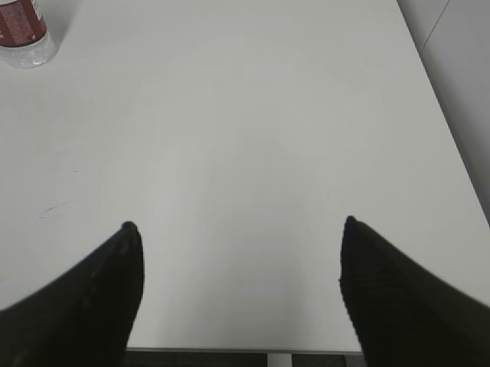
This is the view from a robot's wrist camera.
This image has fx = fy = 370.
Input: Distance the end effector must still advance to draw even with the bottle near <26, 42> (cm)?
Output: approximately 36.1 cm
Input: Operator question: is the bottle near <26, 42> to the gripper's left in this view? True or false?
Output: true
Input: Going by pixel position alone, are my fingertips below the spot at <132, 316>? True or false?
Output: false
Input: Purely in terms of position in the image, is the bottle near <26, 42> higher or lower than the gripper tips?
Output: higher
